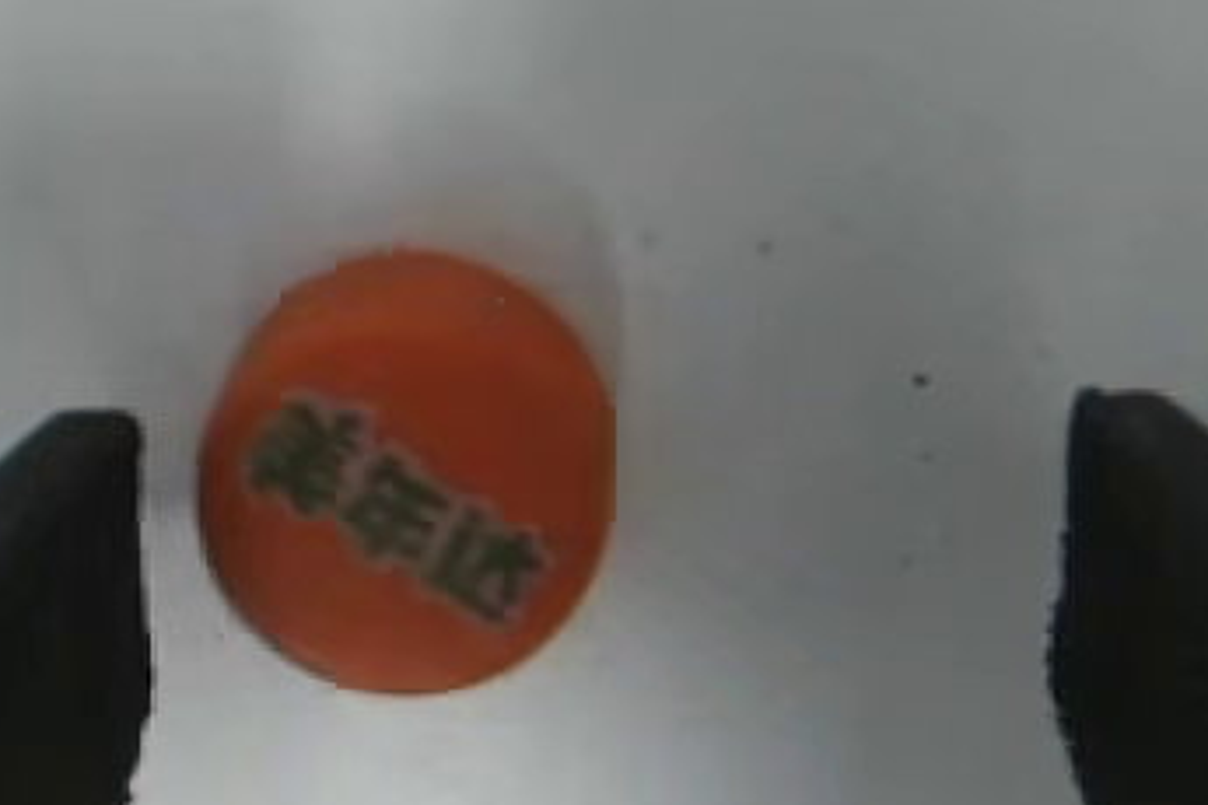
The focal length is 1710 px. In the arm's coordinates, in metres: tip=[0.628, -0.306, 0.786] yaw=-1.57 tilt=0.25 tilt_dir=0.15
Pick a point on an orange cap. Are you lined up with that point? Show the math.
Orange cap: at (411, 470)
Going straight down, the gripper lands at: (607, 538)
Error right in the image ≈ -0.012 m
Error up in the image ≈ 0.011 m
Image right, in the arm's axes = (cos(yaw), sin(yaw)) = (cos(-1.57), sin(-1.57)) = (0.001, -1.000)
Image up, in the arm's axes = (-sin(yaw), cos(yaw)) = (1.000, 0.001)
Move = error right × image right + error up × image up = -0.012 × (0.001, -1.000) + 0.011 × (1.000, 0.001) = (0.011, 0.012) m
Goal = tip + move = (0.628, -0.306) + (0.011, 0.012) = (0.639, -0.294) m
Length of the move = √(0.011² + 0.012²) = 0.016 m
Lined up (within 0.02 m)? 0.016 < 0.02, so yes
